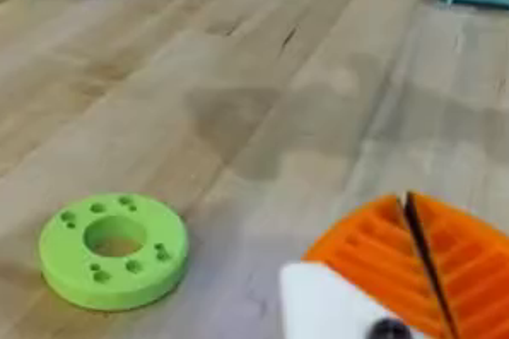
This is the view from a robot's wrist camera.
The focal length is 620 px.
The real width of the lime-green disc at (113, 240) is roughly 8.4 centimetres.
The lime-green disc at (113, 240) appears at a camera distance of 39.4 centimetres.
